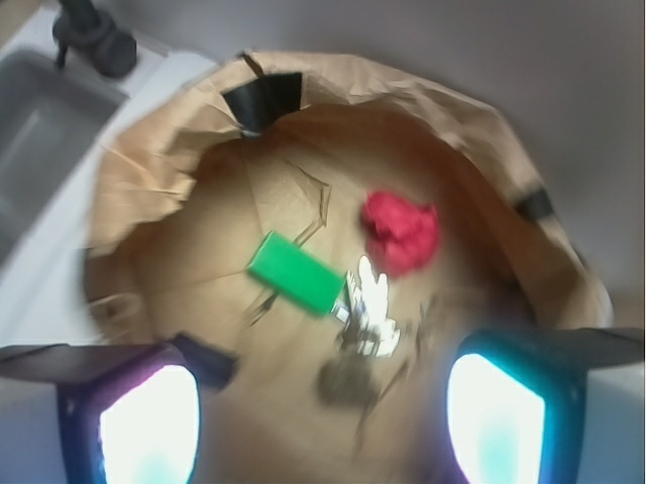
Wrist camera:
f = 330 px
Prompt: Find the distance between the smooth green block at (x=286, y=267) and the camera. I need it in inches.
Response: 8.6 in.

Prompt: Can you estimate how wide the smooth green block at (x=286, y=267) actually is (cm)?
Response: 3.0 cm.

